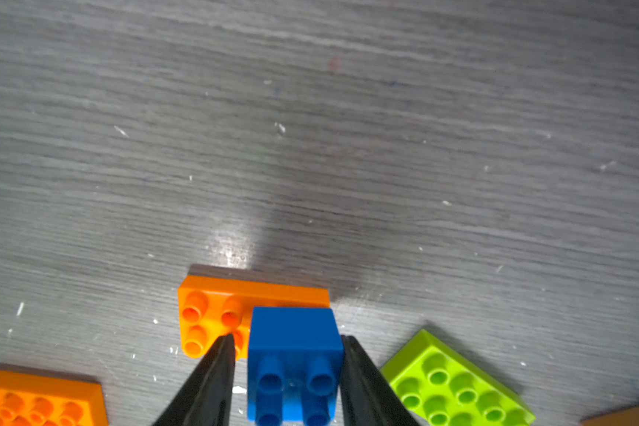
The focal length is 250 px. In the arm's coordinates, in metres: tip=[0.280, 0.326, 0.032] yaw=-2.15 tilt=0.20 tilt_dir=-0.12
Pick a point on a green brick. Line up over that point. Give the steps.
Green brick: pixel (443, 387)
Spot straight below the gripper: (295, 347)
Offset right in the image ≈ 0.063 m
Offset up in the image ≈ -0.026 m
Image right, in the arm's axes = (cos(yaw), sin(yaw)) = (cos(-2.15), sin(-2.15)) = (-0.547, -0.837)
Image up, in the arm's axes = (-sin(yaw), cos(yaw)) = (0.837, -0.547)
Move = offset right × image right + offset up × image up = 0.063 × (-0.547, -0.837) + (-0.026) × (0.837, -0.547) = (-0.056, -0.039) m
Goal = tip + move = (0.280, 0.326) + (-0.056, -0.039) = (0.224, 0.287) m
Length of the move = √((-0.056)² + (-0.039)²) = 0.068 m
Lined up before moving (within 0.02 m)? 0.068 ≥ 0.02, so no
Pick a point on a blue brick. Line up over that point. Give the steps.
Blue brick: pixel (294, 362)
Spot straight below the gripper: (295, 347)
Offset right in the image ≈ 0.001 m
Offset up in the image ≈ 0.004 m
Image right, in the arm's axes = (cos(yaw), sin(yaw)) = (cos(-2.15), sin(-2.15)) = (-0.547, -0.837)
Image up, in the arm's axes = (-sin(yaw), cos(yaw)) = (0.837, -0.547)
Move = offset right × image right + offset up × image up = 0.001 × (-0.547, -0.837) + 0.004 × (0.837, -0.547) = (0.003, -0.003) m
Goal = tip + move = (0.280, 0.326) + (0.003, -0.003) = (0.283, 0.323) m
Length of the move = √(0.003² + (-0.003)²) = 0.004 m
Lined up before moving (within 0.02 m)? 0.004 < 0.02, so yes
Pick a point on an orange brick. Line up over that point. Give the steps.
Orange brick: pixel (215, 303)
Spot straight below the gripper: (295, 347)
Offset right in the image ≈ -0.034 m
Offset up in the image ≈ 0.010 m
Image right, in the arm's axes = (cos(yaw), sin(yaw)) = (cos(-2.15), sin(-2.15)) = (-0.547, -0.837)
Image up, in the arm's axes = (-sin(yaw), cos(yaw)) = (0.837, -0.547)
Move = offset right × image right + offset up × image up = -0.034 × (-0.547, -0.837) + 0.010 × (0.837, -0.547) = (0.027, 0.023) m
Goal = tip + move = (0.280, 0.326) + (0.027, 0.023) = (0.307, 0.349) m
Length of the move = √(0.027² + 0.023²) = 0.035 m
Lined up before moving (within 0.02 m)? 0.035 ≥ 0.02, so no
